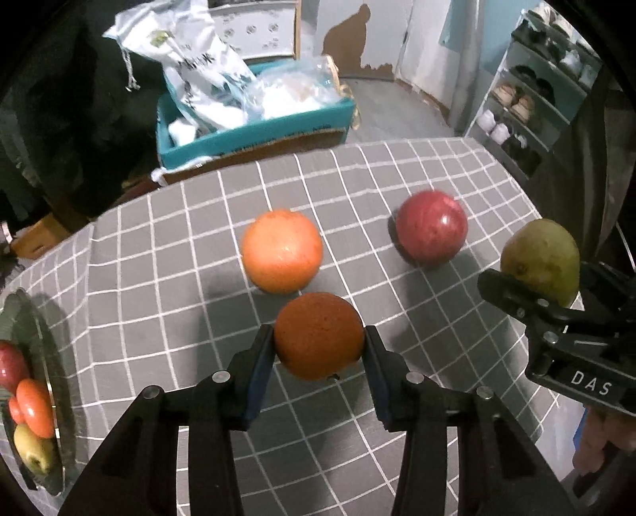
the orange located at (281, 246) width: 5.9 centimeters
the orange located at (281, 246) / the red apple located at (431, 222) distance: 12.5 centimeters
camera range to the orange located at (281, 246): 16.5 centimeters
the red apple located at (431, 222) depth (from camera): 18.7 centimeters
